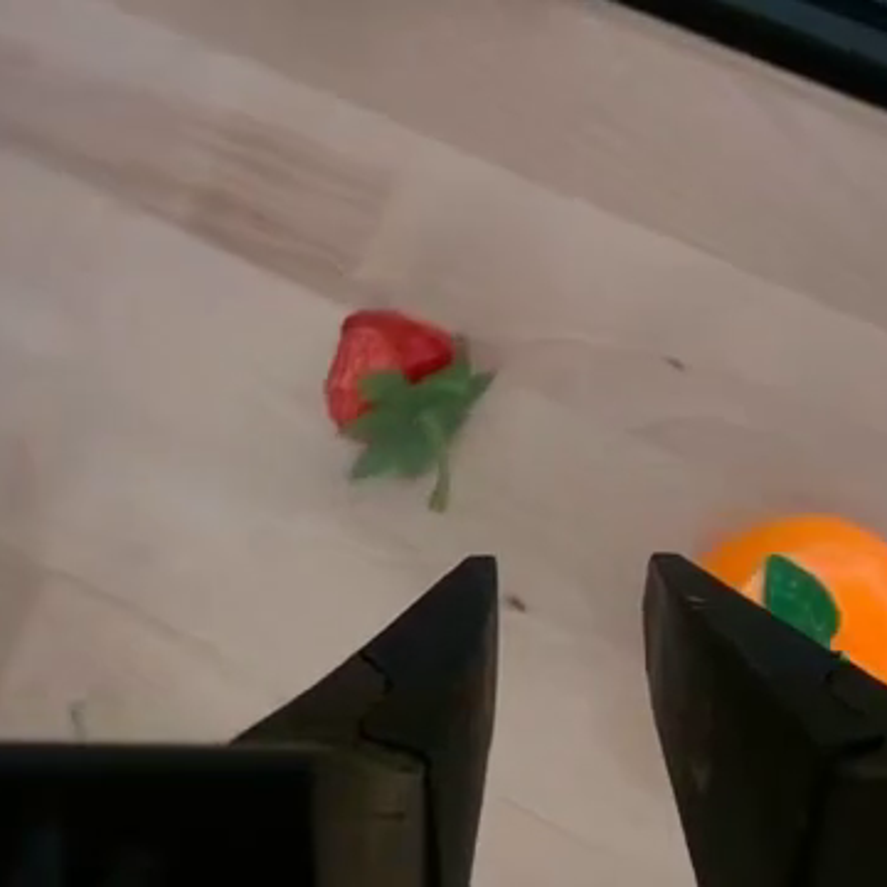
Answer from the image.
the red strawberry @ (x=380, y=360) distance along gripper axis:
66 mm
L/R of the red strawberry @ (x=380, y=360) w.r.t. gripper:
left
